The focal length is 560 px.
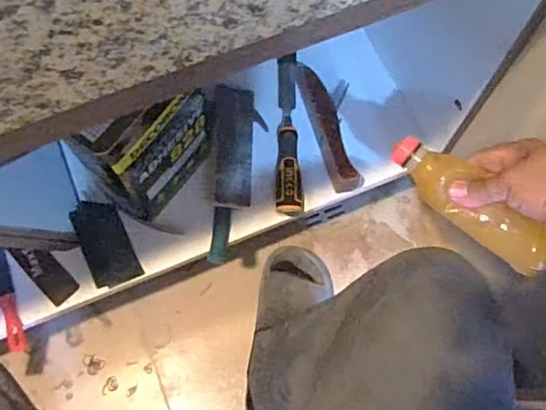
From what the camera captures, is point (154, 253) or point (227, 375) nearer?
point (154, 253)

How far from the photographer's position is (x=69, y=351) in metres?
0.908

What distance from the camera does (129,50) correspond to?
0.957 ft

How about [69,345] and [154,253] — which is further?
[69,345]

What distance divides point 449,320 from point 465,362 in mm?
34

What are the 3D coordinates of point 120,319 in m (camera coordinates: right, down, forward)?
(-0.254, 0.190, 0.928)

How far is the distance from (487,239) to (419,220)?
437mm

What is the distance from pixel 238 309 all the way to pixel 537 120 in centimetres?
54.7

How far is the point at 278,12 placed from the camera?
12.37 inches

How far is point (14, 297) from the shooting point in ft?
2.551

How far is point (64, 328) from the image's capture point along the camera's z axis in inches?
36.48

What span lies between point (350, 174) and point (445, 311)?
0.386m

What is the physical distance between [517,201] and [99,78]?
1.203 feet

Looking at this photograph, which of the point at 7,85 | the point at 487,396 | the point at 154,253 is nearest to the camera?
the point at 7,85

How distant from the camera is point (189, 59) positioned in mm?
321

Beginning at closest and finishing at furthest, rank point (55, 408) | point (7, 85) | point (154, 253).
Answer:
point (7, 85)
point (154, 253)
point (55, 408)

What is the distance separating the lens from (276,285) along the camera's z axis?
2.919 ft

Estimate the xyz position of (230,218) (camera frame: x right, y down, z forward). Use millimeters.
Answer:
(-60, 19, 801)

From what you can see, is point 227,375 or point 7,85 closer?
point 7,85

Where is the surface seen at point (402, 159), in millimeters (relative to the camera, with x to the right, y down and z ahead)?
(129, -45, 553)

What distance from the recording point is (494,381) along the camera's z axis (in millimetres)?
441

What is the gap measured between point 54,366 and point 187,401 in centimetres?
22.4

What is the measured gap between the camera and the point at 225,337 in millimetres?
915
